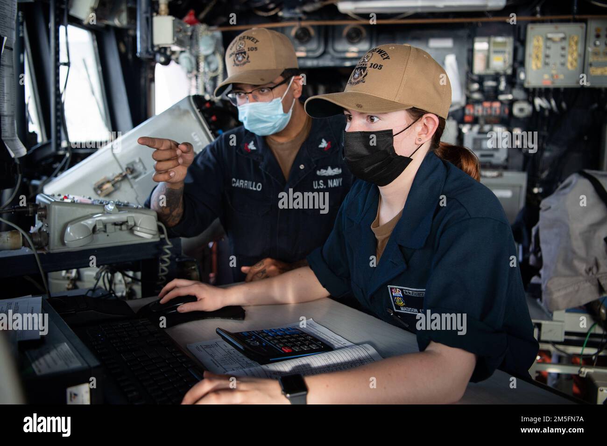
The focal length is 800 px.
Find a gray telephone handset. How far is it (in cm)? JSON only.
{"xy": [109, 226], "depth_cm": 181.8}
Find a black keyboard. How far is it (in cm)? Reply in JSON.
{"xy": [142, 362], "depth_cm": 133.5}
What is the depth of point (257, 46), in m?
2.165
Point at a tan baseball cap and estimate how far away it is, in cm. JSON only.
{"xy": [390, 85], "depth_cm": 147.2}
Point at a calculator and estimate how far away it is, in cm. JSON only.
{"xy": [274, 344], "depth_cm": 144.8}
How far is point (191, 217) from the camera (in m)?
2.128
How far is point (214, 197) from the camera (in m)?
2.248
